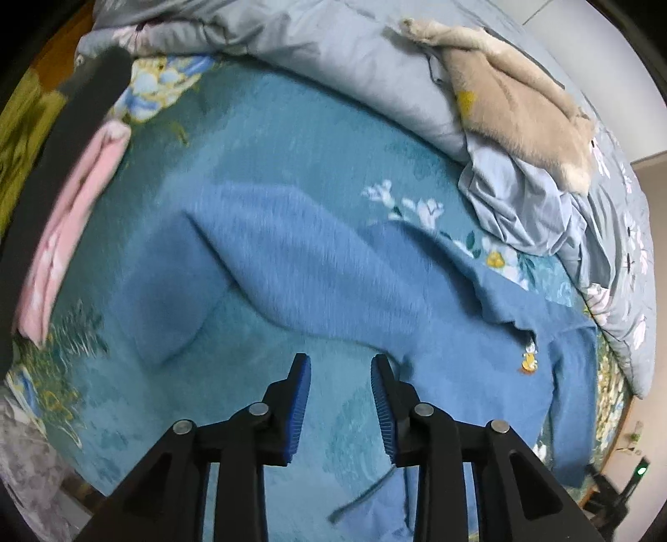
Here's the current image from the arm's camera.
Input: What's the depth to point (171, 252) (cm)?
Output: 19.9 centimetres.
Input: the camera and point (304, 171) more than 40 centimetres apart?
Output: No.
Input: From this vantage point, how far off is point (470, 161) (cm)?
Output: 23.4 centimetres.
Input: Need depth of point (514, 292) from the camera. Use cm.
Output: 24.4 centimetres.
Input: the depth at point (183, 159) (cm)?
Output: 20.3 centimetres.
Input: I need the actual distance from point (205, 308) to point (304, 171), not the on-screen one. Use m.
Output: 0.156 metres.
